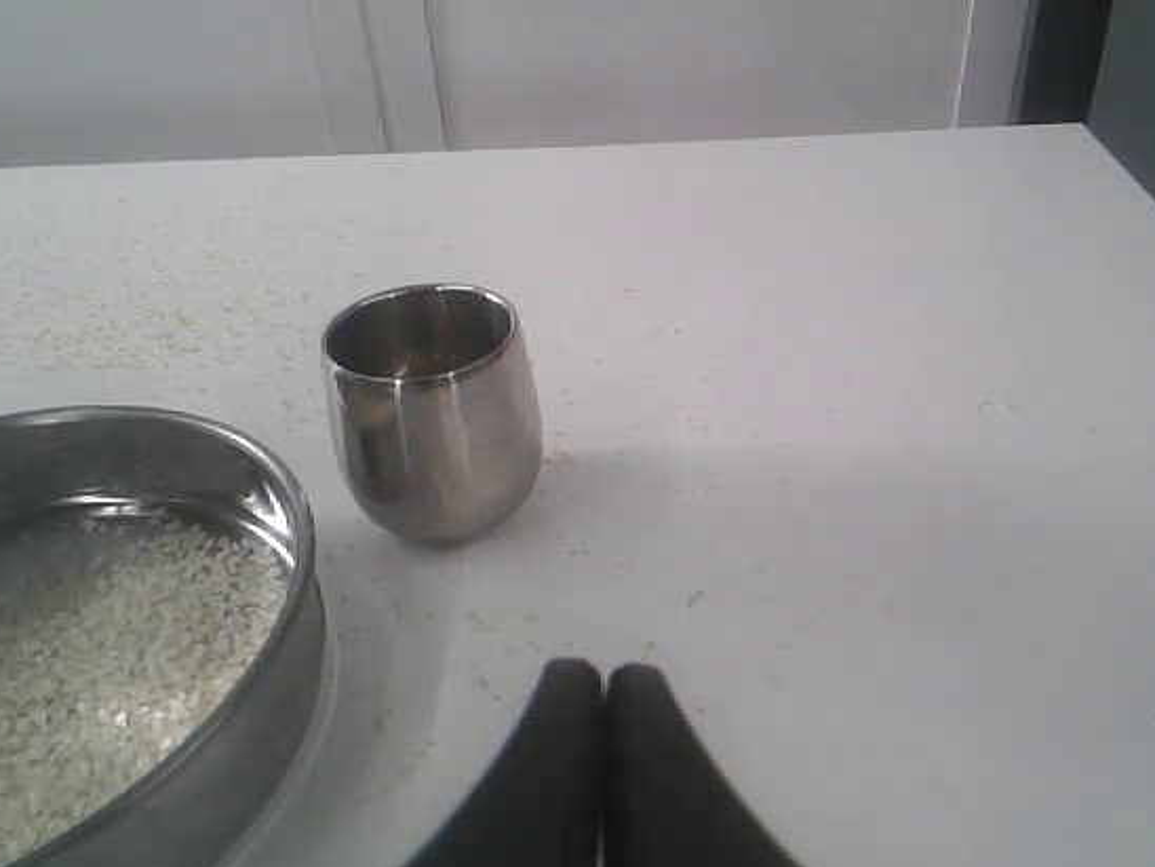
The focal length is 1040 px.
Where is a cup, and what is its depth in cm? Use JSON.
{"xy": [433, 412], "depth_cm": 35.1}
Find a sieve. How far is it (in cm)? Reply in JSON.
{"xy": [270, 697], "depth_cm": 29.0}
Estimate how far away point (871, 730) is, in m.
0.312
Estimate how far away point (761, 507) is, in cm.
39.8
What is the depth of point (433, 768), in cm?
31.3
